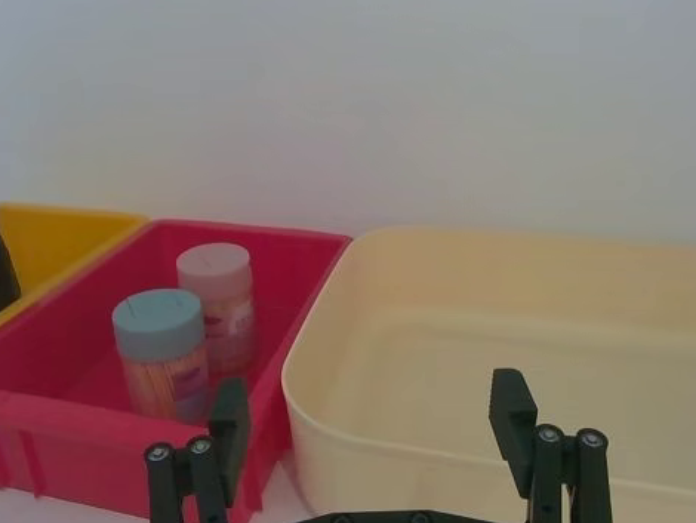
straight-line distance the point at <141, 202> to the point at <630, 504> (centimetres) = 50
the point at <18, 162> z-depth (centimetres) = 60
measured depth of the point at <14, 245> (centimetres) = 54
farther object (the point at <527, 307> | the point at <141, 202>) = point at <141, 202>
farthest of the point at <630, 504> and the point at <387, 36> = point at <387, 36>
